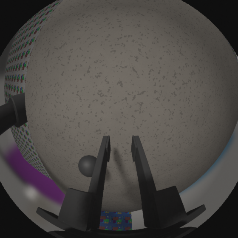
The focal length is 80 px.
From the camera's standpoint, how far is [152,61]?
0.260 ft

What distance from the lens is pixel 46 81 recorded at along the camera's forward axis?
0.087 meters

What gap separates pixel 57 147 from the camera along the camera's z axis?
0.444 feet

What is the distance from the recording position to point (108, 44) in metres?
0.072

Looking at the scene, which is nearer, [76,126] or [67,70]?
[67,70]

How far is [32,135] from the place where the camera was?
0.130 m

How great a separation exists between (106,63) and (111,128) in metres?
0.086

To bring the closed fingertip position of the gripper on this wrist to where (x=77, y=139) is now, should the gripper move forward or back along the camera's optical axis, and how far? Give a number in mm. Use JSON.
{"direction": "forward", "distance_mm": 20}

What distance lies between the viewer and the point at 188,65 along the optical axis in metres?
0.075

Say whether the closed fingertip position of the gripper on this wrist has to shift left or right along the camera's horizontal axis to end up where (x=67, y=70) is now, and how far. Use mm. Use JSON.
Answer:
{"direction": "left", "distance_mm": 71}

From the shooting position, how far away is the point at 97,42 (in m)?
0.070

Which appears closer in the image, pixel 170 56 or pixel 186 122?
pixel 170 56

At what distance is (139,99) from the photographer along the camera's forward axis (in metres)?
0.099

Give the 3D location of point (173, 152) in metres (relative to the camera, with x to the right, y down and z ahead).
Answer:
(0.110, 0.068, 0.135)

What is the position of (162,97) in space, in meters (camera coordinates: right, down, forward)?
(0.056, -0.028, 0.097)

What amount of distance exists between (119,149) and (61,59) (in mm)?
165

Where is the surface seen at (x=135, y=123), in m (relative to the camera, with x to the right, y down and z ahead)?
(0.022, 0.007, 0.111)

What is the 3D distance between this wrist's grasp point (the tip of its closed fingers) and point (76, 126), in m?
0.071

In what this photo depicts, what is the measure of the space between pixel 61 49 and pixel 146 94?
14.0cm

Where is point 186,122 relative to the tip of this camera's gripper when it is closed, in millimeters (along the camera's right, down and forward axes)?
(111, -24, 7)

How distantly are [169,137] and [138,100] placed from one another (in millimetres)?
86

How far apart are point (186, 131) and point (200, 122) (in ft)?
0.140

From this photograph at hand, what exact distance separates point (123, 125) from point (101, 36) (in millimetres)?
124

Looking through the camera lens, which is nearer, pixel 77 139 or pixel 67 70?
pixel 67 70

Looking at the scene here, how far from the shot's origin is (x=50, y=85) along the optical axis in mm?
90
